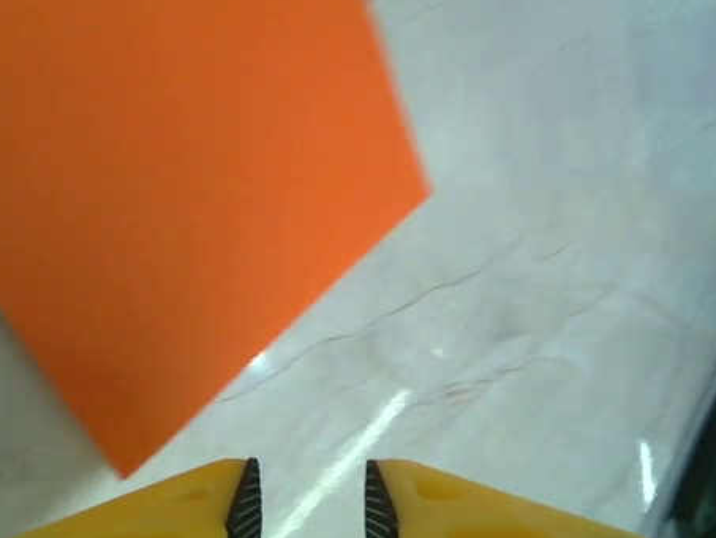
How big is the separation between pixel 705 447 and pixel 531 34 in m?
0.237

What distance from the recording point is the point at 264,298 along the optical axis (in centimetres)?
11.9

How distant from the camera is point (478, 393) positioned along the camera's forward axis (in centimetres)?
17.5

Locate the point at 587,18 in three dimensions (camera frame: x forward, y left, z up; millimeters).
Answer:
(201, -73, 80)

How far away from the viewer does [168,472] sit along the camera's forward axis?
0.107 m

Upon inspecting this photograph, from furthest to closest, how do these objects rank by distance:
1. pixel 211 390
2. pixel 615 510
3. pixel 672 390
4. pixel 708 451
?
pixel 708 451 > pixel 672 390 > pixel 615 510 > pixel 211 390

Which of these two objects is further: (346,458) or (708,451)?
(708,451)

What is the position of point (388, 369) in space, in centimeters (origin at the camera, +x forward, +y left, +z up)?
(14.7, -0.7, -2.3)

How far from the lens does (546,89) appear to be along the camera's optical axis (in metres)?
0.187

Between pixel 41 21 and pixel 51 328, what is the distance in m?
0.045

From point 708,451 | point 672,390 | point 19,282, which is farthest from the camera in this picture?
point 708,451

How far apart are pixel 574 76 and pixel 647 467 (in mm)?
170

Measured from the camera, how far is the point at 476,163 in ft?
0.541

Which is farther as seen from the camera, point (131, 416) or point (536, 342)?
point (536, 342)

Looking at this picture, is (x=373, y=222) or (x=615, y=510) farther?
(x=615, y=510)

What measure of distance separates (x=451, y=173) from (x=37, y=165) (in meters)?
0.100

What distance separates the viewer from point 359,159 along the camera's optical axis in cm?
13.4

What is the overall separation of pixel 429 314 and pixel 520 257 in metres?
0.044

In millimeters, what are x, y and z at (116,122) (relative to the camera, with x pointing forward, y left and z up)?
(94, 38, 23)

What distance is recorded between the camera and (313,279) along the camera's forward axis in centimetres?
12.7

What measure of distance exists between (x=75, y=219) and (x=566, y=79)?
6.20 inches

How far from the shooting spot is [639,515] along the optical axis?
10.62 inches

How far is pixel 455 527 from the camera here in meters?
0.070
